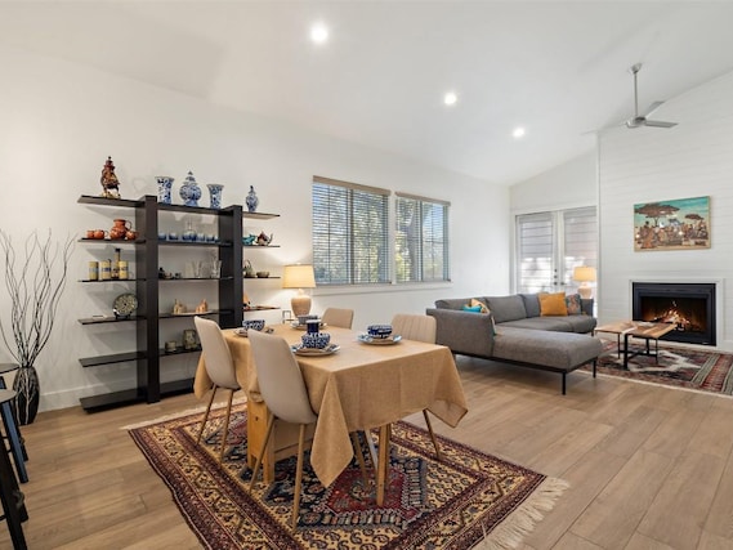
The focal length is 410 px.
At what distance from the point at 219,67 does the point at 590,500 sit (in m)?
4.45

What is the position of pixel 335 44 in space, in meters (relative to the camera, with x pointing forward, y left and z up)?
(3.84, 0.29, 2.17)

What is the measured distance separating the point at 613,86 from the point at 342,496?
20.2 feet

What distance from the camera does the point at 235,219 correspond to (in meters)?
4.13

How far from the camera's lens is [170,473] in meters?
2.43

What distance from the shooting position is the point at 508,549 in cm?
178

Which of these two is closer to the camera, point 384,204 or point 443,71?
point 443,71

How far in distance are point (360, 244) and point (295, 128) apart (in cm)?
181

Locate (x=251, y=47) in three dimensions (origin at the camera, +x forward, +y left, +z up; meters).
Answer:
(3.69, 1.04, 2.07)

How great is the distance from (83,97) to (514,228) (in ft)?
25.0

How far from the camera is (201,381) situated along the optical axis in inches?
112

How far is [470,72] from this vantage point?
460cm

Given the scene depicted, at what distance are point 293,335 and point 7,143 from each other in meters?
2.95

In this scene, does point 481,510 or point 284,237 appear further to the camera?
point 284,237

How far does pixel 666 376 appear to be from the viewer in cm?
448

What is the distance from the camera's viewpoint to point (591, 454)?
268 centimetres

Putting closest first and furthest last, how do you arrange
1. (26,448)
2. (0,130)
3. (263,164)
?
(26,448), (0,130), (263,164)

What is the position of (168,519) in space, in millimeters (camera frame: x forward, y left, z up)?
(1994, 974, -1201)

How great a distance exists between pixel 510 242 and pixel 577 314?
258 centimetres

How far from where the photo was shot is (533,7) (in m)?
3.80

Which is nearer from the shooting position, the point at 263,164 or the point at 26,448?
the point at 26,448

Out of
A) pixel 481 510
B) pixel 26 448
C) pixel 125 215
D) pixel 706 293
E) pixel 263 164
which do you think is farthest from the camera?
pixel 706 293

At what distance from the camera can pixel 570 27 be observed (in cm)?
418
